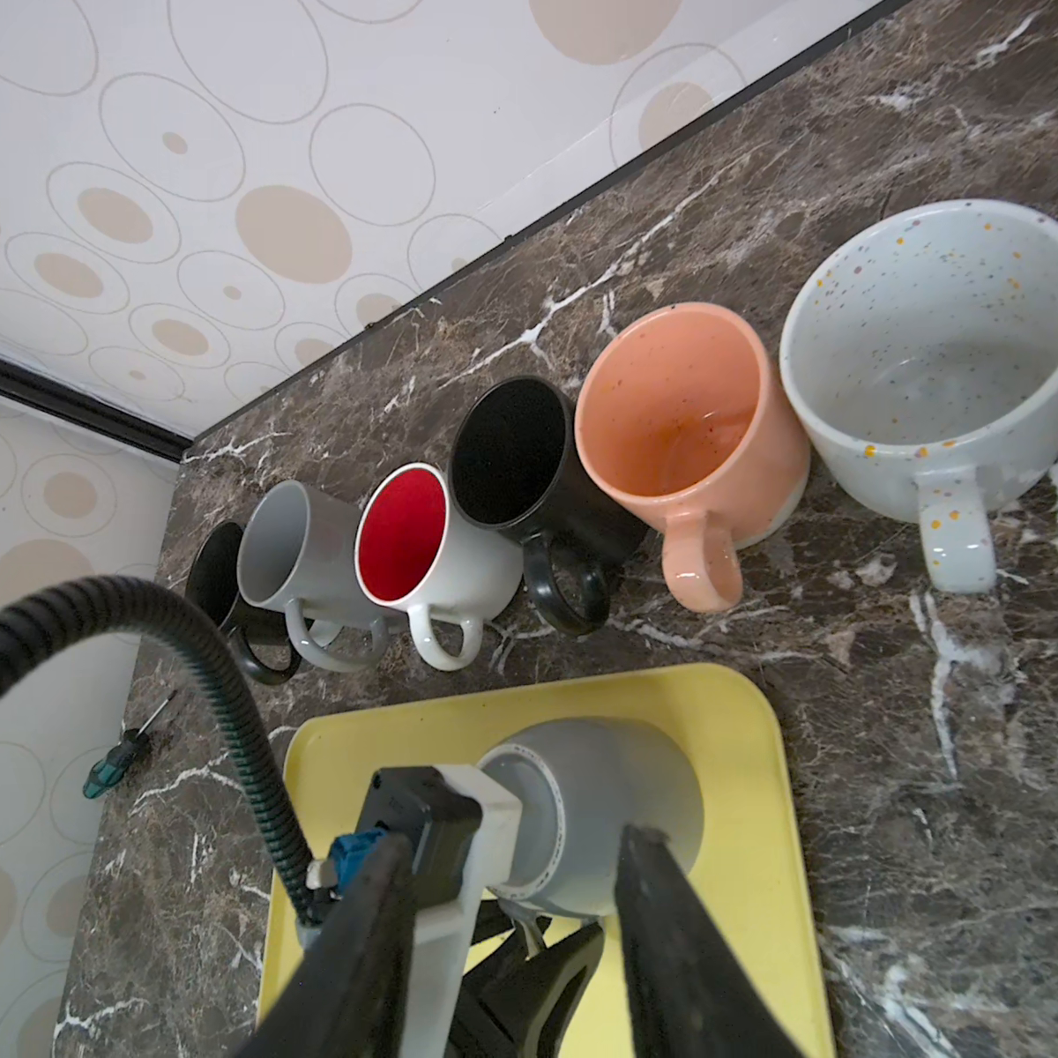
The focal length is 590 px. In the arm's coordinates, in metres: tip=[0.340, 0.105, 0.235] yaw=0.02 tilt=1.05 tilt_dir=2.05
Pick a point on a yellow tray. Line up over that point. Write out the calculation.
Yellow tray: at (703, 703)
Going straight down, the gripper lands at: (826, 825)
Gap right in the picture: about -0.046 m
Gap up in the picture: about 0.051 m
Picture right, in the arm's axes = (cos(yaw), sin(yaw)) = (cos(0.02), sin(0.02)) = (1.000, 0.020)
Picture up, in the arm's axes = (-sin(yaw), cos(yaw)) = (-0.020, 1.000)
Move = gap right * picture right + gap up * picture up = -0.046 * (1.000, 0.020) + 0.051 * (-0.020, 1.000) = (-0.047, 0.050) m
Target = tip + move = (0.340, 0.105) + (-0.047, 0.050) = (0.293, 0.155) m
Distance to move = sqrt((-0.047)^2 + 0.050^2) = 0.069 m
Lined up before moving (within 0.02 m)? 0.069 >= 0.02, so no
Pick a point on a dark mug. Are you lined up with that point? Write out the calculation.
Dark mug: at (520, 443)
Going straight down, the gripper lands at: (826, 825)
Gap right in the picture: about -0.117 m
Gap up in the picture: about 0.193 m
Picture right, in the arm's axes = (cos(yaw), sin(yaw)) = (cos(0.02), sin(0.02)) = (1.000, 0.020)
Picture up, in the arm's axes = (-sin(yaw), cos(yaw)) = (-0.020, 1.000)
Move = gap right * picture right + gap up * picture up = -0.117 * (1.000, 0.020) + 0.193 * (-0.020, 1.000) = (-0.121, 0.191) m
Target = tip + move = (0.340, 0.105) + (-0.121, 0.191) = (0.219, 0.296) m
Distance to move = sqrt((-0.121)^2 + 0.191^2) = 0.226 m
Lined up (within 0.02 m)? 0.226 >= 0.02, so no
